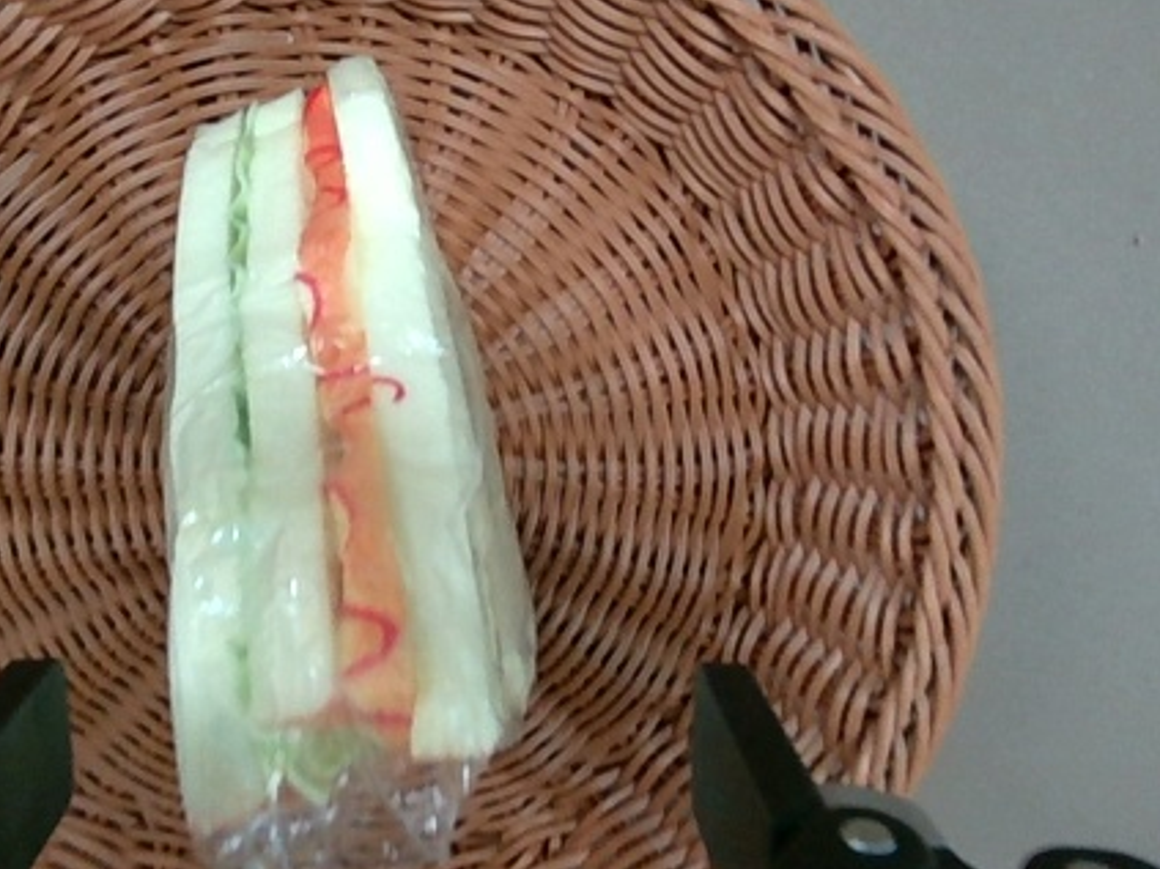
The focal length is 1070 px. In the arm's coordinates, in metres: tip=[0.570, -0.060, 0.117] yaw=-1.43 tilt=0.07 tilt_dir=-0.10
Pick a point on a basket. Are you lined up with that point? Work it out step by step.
Basket: at (733, 217)
Spot straight below the gripper: (389, 681)
Offset right in the image ≈ 0.078 m
Offset up in the image ≈ 0.072 m
Image right, in the arm's axes = (cos(yaw), sin(yaw)) = (cos(-1.43), sin(-1.43)) = (0.140, -0.990)
Image up, in the arm's axes = (-sin(yaw), cos(yaw)) = (0.990, 0.140)
Move = offset right * image right + offset up * image up = 0.078 * (0.140, -0.990) + 0.072 * (0.990, 0.140) = (0.082, -0.067) m
Goal = tip + move = (0.570, -0.060) + (0.082, -0.067) = (0.652, -0.127) m
Distance to move = sqrt(0.082^2 + (-0.067)^2) = 0.106 m
Lined up (within 0.02 m)? 0.106 >= 0.02, so no
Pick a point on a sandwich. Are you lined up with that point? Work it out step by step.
Sandwich: at (324, 461)
Spot straight below the gripper: (389, 681)
Offset right in the image ≈ -0.011 m
Offset up in the image ≈ 0.032 m
Image right, in the arm's axes = (cos(yaw), sin(yaw)) = (cos(-1.43), sin(-1.43)) = (0.140, -0.990)
Image up, in the arm's axes = (-sin(yaw), cos(yaw)) = (0.990, 0.140)
Move = offset right * image right + offset up * image up = -0.011 * (0.140, -0.990) + 0.032 * (0.990, 0.140) = (0.030, 0.015) m
Goal = tip + move = (0.570, -0.060) + (0.030, 0.015) = (0.600, -0.045) m
Distance to move = sqrt(0.030^2 + 0.015^2) = 0.034 m
Lined up (within 0.02 m)? 0.034 >= 0.02, so no
